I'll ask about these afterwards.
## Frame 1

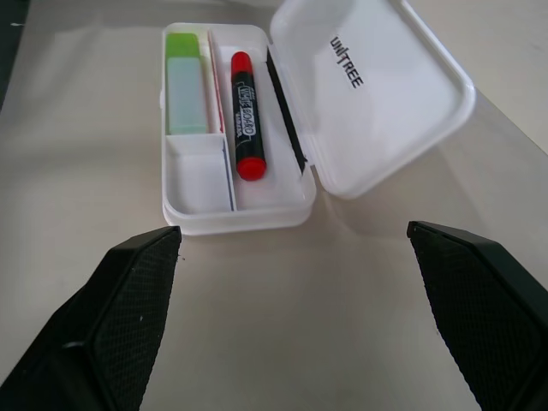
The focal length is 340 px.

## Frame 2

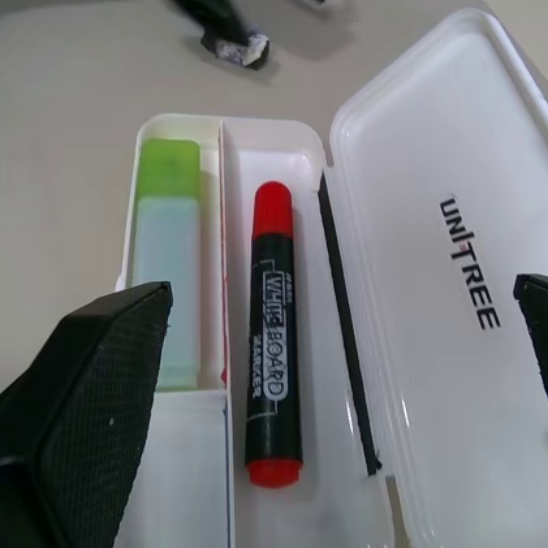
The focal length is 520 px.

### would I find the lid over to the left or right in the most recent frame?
Left

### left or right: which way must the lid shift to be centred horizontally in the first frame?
Left

